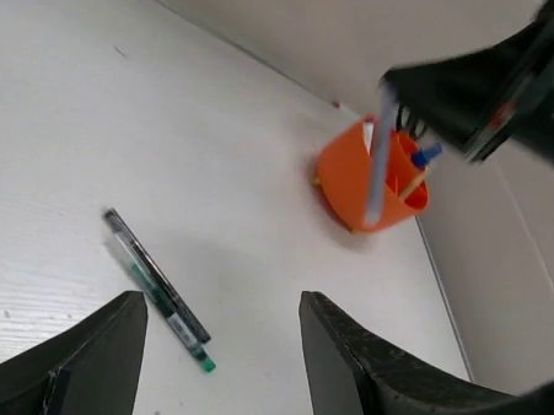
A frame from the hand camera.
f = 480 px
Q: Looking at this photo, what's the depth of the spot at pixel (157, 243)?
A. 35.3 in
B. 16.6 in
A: B.
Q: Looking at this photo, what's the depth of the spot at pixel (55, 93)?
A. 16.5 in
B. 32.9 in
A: A.
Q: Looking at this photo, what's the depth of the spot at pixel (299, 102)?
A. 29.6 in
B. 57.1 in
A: A.
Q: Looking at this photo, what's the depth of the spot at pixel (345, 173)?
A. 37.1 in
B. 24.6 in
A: B.
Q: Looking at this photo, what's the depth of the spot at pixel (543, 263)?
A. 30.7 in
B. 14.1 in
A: A.
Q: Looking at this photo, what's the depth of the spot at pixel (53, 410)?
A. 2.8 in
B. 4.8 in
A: A.
